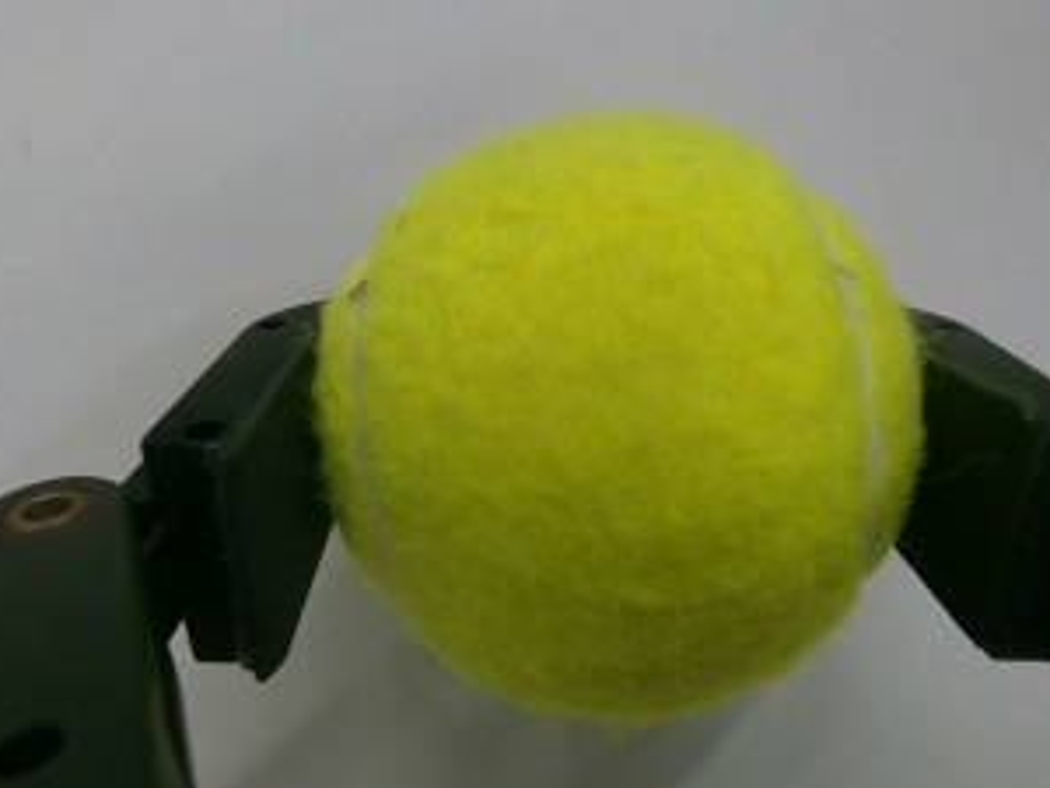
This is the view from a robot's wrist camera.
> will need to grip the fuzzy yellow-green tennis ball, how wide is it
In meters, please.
The estimated width of the fuzzy yellow-green tennis ball is 0.065 m.
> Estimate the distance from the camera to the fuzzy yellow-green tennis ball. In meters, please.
The fuzzy yellow-green tennis ball lies at roughly 0.071 m from the camera.
